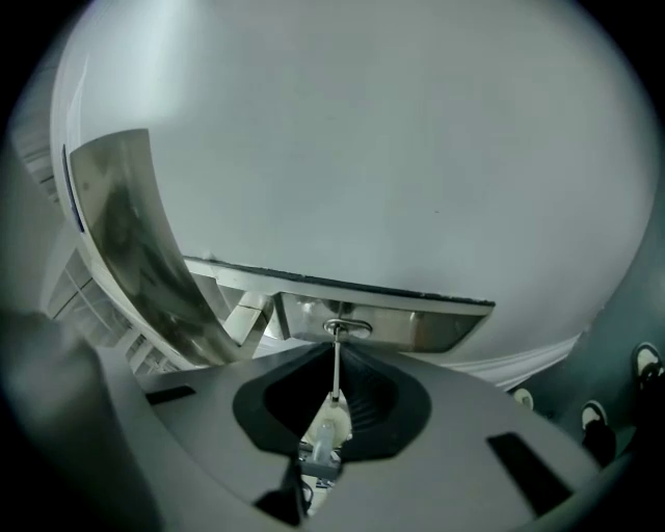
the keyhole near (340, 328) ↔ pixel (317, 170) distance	12.1 cm
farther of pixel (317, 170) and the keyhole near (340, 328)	the keyhole near (340, 328)
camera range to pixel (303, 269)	10.4 cm
